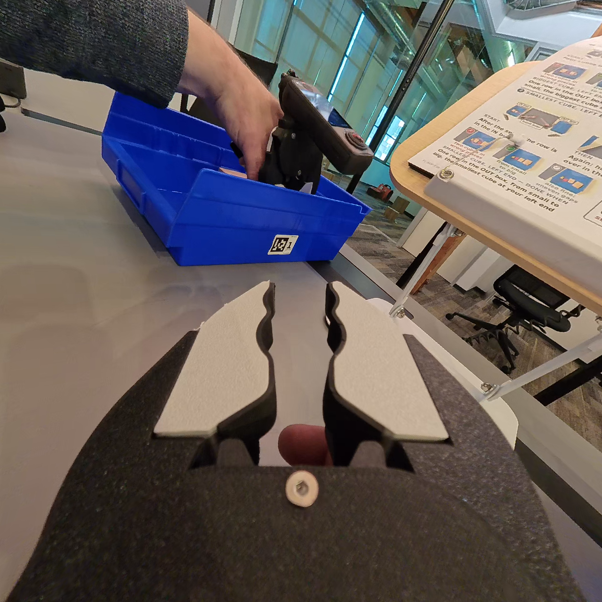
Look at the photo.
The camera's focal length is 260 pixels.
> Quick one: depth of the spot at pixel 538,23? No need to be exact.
2.73m
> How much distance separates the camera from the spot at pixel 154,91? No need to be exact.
0.25m
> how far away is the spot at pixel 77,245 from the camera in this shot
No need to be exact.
0.23m
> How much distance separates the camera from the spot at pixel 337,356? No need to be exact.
0.08m
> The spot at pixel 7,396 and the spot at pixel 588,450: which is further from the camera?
the spot at pixel 588,450
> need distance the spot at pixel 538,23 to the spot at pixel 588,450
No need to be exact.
4.32m
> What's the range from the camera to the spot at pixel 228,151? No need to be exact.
0.42m
